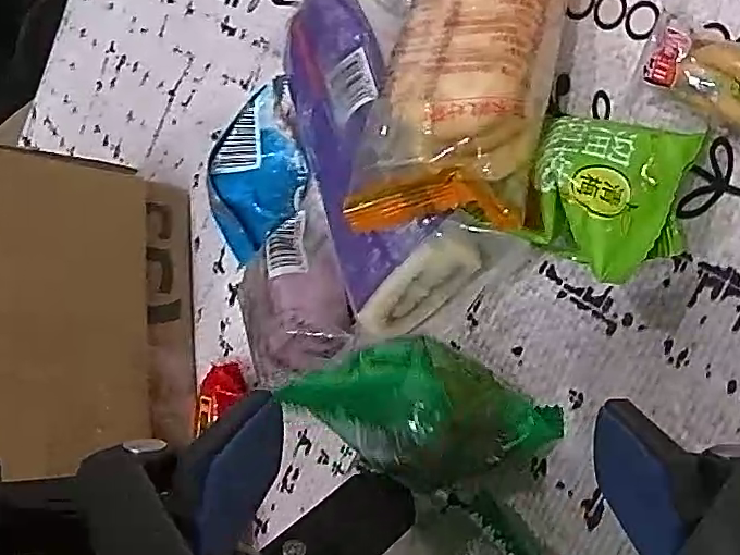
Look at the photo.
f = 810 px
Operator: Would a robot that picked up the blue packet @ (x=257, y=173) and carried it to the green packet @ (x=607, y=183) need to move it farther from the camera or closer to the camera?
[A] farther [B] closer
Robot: B
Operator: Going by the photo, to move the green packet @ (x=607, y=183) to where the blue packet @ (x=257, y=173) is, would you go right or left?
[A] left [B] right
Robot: A
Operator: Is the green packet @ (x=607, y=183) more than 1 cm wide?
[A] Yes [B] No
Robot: A
